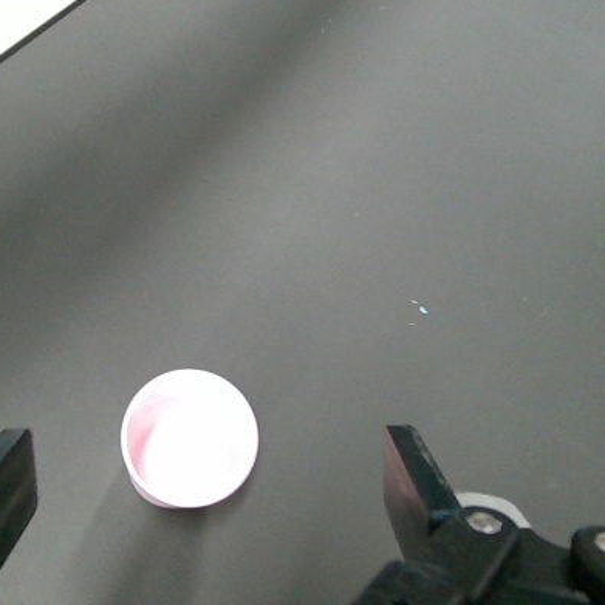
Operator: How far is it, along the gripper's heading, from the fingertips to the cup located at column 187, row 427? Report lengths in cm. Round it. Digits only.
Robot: 22
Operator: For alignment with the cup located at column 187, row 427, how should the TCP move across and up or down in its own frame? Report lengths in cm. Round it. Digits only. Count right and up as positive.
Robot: (-3, -8)
